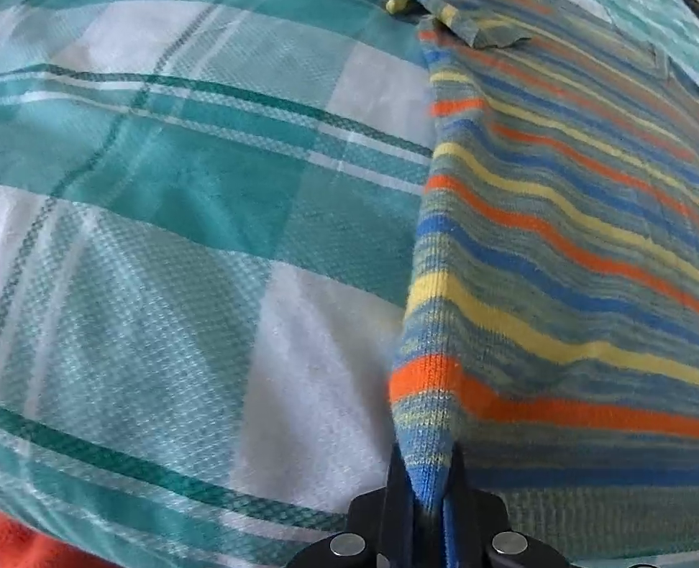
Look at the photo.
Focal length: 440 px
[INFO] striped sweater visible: true
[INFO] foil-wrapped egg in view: false
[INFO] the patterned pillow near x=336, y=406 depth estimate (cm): no patterned pillow in view
